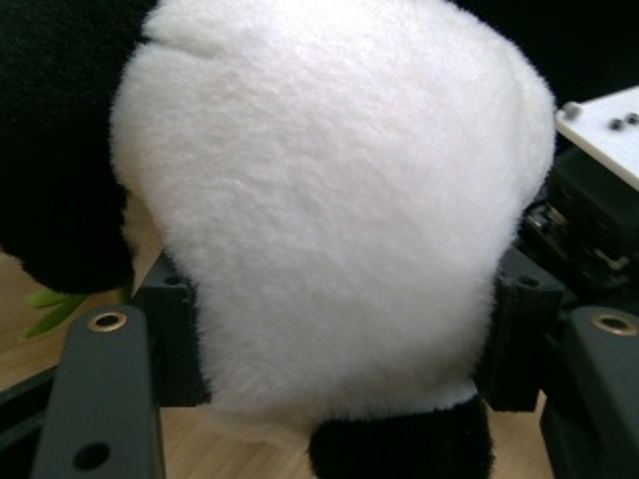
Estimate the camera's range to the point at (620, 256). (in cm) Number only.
18.0
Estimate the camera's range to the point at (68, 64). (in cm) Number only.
7.9
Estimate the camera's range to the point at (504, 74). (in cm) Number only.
8.4
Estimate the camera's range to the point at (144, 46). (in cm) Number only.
7.9
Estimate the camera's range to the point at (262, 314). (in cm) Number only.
7.6
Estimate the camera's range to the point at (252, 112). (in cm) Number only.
7.4
